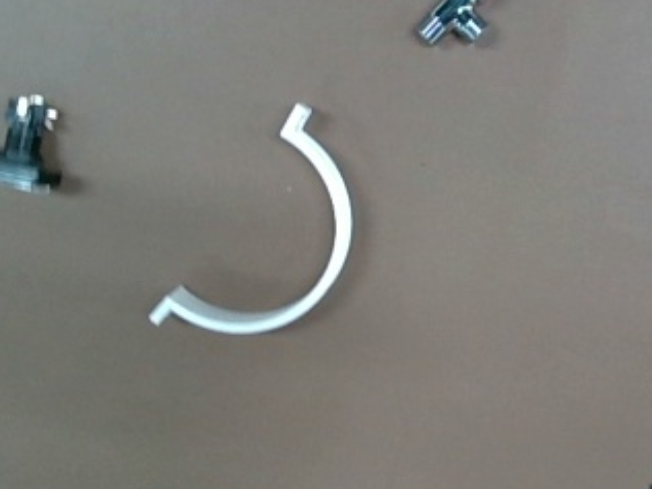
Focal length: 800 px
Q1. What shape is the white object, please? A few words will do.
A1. A half-ring with bent ends

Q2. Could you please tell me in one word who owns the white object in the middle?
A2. Unknown

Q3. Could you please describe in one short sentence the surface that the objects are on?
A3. They are on a plain, brownish surface.

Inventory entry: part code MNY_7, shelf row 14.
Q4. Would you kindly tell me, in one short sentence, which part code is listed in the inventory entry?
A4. The part code listed is MNY_7.

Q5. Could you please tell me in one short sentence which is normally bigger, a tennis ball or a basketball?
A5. A basketball is normally bigger than a tennis ball.

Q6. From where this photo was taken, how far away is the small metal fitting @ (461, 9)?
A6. 54 centimeters

